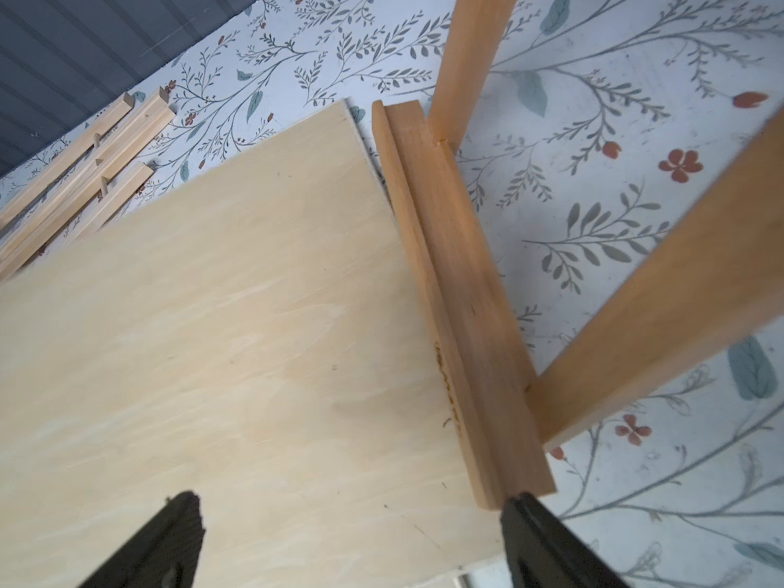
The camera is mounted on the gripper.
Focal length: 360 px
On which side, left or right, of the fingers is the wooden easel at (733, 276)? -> right
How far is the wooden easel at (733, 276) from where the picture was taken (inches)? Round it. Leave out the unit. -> 2
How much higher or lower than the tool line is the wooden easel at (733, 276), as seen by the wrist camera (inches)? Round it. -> 3 up
